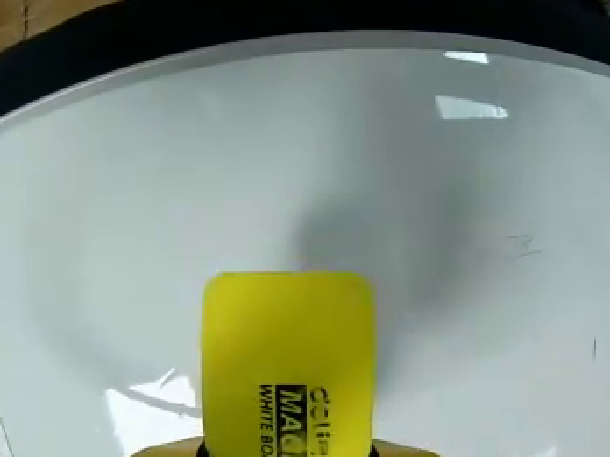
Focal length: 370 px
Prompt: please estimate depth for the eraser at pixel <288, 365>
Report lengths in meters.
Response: About 0.086 meters from the camera.

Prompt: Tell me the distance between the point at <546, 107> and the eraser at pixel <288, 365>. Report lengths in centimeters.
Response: About 27.2 centimeters.

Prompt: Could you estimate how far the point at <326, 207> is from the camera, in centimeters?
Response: About 20.4 centimeters from the camera.

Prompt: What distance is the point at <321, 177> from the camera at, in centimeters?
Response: Maybe 20.7 centimeters.

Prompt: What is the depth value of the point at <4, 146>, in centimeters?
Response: 19.6 centimeters or so.

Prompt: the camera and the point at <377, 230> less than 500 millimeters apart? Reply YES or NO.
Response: YES

